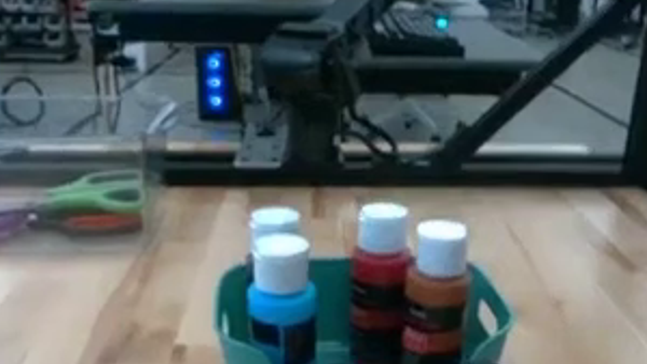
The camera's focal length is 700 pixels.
Determine whether the spot at pixel (516, 57) is located at a distance greater than 200cm from the camera. Reply YES or NO. Answer: NO
How far from the spot at pixel (292, 14) is the spot at pixel (413, 98)? Use centimeters. Answer: 26
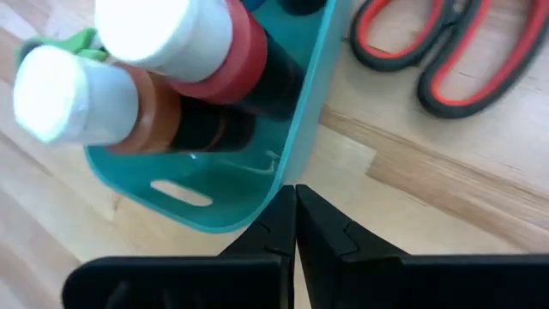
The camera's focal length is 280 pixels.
Determine whether the spot at pixel (439, 245) is located at a distance greater than 20cm from the camera. Reply YES or NO. Answer: NO
How far from the spot at pixel (155, 17) is the spot at pixel (50, 225)? Use centimeters. Answer: 25
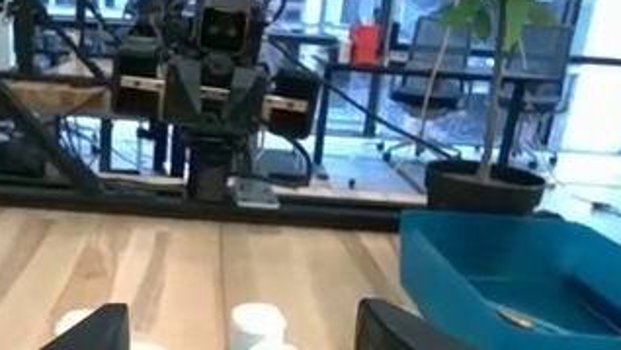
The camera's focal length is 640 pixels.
Determine whether the spot at pixel (26, 327) is located at a distance greater than 70cm from the camera. Reply YES or NO. Answer: NO
How far from the spot at pixel (573, 176) is the spot at pixel (592, 145)? Use centimeters. Answer: 24
